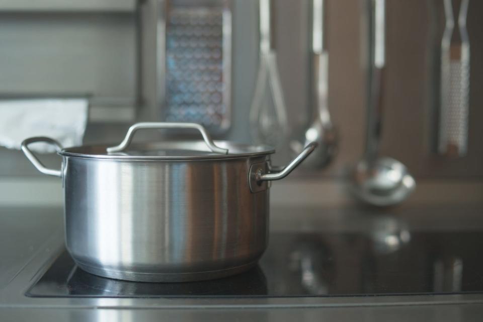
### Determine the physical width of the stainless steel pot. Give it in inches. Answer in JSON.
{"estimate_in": 7.4}

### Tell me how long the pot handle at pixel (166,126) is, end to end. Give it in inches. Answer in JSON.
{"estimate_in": 4.6}

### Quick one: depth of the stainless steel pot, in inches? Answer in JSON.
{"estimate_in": 29.3}

